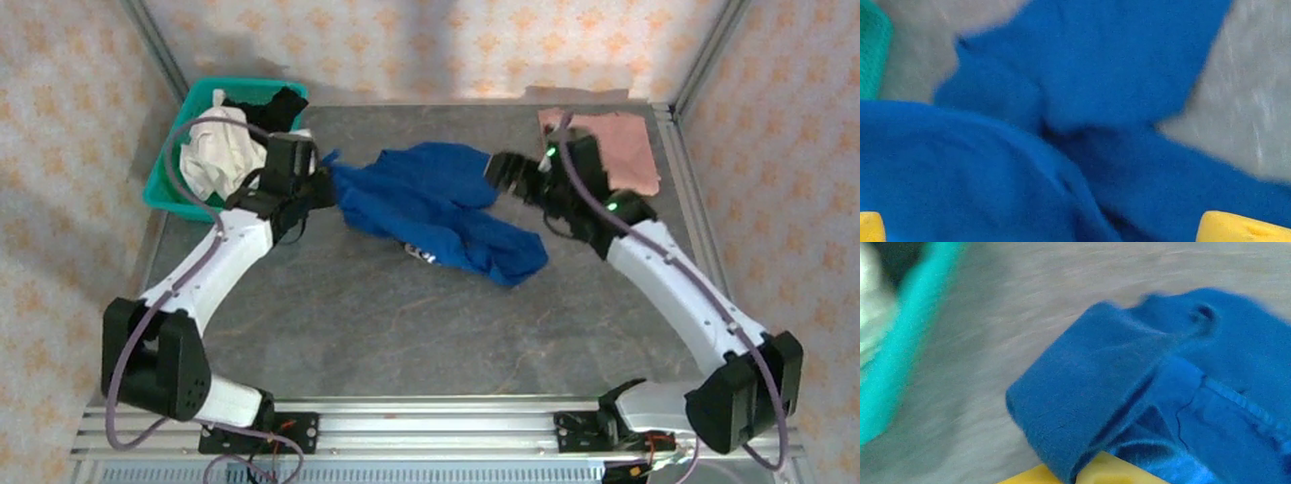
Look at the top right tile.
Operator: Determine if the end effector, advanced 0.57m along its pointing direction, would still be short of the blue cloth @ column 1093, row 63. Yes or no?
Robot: no
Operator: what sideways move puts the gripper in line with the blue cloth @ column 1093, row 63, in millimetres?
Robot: 54mm to the right
